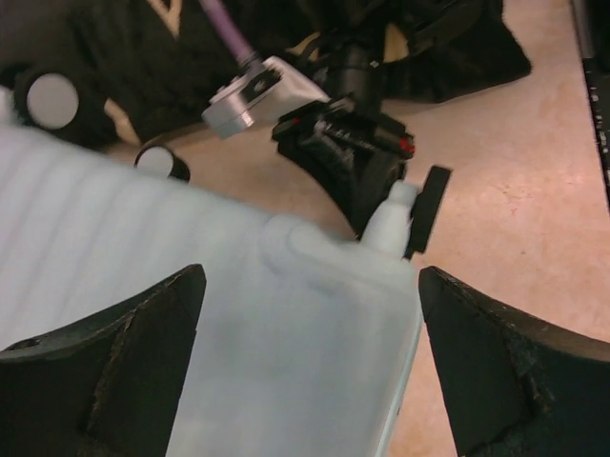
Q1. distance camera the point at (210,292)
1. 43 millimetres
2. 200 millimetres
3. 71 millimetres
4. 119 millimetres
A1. 2

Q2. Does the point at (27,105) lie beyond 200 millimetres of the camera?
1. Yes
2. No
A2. 1

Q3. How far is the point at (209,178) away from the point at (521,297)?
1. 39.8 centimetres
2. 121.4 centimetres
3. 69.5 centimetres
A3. 1

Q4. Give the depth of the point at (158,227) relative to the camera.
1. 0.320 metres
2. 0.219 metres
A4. 2

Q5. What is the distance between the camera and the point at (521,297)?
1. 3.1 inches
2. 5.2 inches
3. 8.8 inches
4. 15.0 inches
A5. 4

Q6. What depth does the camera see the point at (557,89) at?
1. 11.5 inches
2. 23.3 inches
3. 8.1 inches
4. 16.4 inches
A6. 4

